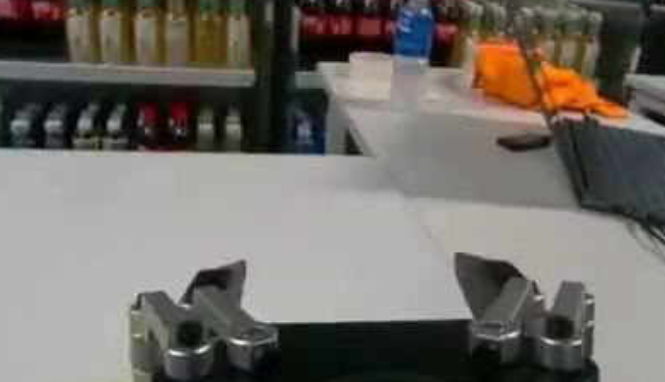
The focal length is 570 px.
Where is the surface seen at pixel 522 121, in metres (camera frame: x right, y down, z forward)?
(0.330, -0.120, 0.969)

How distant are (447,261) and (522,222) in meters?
0.133

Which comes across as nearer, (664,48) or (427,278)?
(427,278)

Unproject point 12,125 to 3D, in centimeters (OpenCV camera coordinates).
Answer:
(-76.1, -15.7, 134.2)

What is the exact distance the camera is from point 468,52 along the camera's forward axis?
4.812ft

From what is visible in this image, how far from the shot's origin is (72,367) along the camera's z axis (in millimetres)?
358

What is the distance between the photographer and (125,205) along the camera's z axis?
56.1 centimetres

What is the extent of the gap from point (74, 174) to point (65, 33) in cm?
84.9

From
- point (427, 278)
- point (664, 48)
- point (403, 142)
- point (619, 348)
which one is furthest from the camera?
point (664, 48)

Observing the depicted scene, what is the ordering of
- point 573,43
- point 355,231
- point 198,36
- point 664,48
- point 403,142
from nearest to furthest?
point 355,231, point 403,142, point 198,36, point 573,43, point 664,48

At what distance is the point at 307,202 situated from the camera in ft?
1.982

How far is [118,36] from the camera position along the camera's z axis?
130.5cm

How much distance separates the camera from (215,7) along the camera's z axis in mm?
1332

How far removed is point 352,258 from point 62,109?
1218mm

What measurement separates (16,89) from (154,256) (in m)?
1.257

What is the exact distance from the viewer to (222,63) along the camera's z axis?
4.524 feet

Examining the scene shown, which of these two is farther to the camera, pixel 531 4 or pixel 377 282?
pixel 531 4

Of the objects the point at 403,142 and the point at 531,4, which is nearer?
the point at 403,142

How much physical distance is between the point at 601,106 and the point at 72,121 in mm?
1241

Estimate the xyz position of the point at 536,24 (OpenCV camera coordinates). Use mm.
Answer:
(560, -456, 1511)

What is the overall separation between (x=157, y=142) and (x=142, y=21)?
0.291 meters

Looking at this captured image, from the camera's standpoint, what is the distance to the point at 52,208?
1.776 feet

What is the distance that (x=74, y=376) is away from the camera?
351 mm
